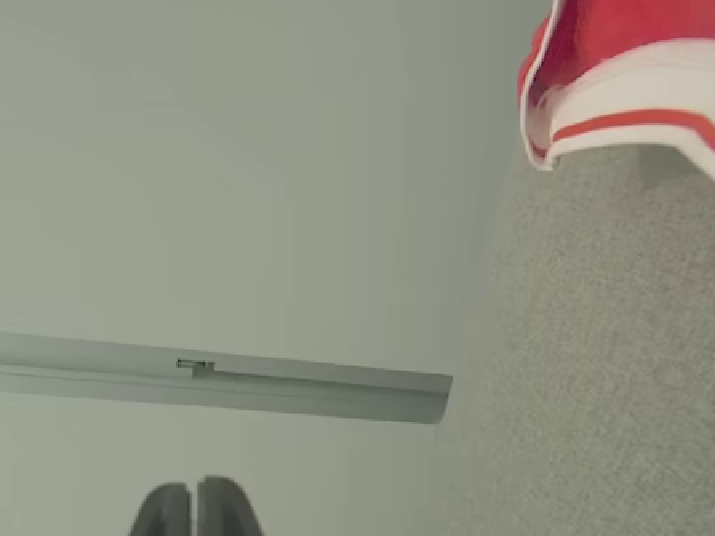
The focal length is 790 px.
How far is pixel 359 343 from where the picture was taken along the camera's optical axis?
2.429ft

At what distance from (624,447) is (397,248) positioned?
47.1 centimetres

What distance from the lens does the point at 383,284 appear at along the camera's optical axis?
2.398 ft

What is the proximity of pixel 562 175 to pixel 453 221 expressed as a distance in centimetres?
37.6

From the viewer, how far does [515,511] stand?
323 millimetres

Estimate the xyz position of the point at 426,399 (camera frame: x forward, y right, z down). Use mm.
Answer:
(767, 63, 123)

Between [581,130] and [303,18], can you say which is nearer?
[581,130]

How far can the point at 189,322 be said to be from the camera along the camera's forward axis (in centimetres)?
70.8

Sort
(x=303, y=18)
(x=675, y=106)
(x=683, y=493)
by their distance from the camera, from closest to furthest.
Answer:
1. (x=675, y=106)
2. (x=683, y=493)
3. (x=303, y=18)

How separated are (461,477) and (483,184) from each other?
0.38 meters

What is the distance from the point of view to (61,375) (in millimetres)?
702

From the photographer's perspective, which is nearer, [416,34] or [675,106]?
[675,106]

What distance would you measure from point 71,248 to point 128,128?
113mm

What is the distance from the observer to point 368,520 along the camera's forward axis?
80.4 centimetres

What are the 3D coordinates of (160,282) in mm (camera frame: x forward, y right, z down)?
(694, -174, 10)

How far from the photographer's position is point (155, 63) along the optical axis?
2.142ft

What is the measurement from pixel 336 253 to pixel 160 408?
8.72 inches

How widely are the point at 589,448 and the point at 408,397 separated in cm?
48.9

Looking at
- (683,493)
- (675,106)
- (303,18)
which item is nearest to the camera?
(675,106)

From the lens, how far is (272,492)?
30.38 inches

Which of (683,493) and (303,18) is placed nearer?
(683,493)

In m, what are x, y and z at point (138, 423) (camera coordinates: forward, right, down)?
(0.736, -0.211, 0.146)

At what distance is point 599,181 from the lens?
0.32 meters
